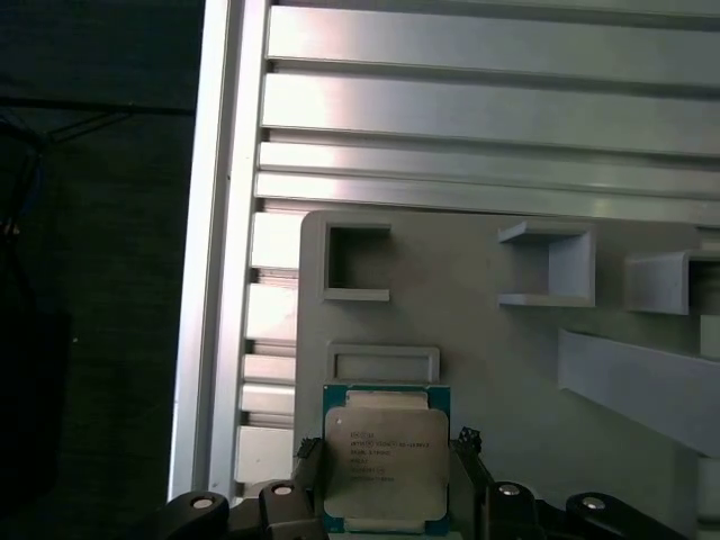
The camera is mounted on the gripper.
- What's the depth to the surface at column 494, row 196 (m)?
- 0.248 metres.
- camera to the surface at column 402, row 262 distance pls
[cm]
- 24.2 centimetres.
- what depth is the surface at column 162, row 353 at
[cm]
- 107.8 centimetres.
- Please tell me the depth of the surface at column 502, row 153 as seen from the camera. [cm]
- 24.9 centimetres.
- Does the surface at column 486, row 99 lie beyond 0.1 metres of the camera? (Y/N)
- Y.
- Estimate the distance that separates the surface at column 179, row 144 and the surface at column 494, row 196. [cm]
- 102.9 centimetres.
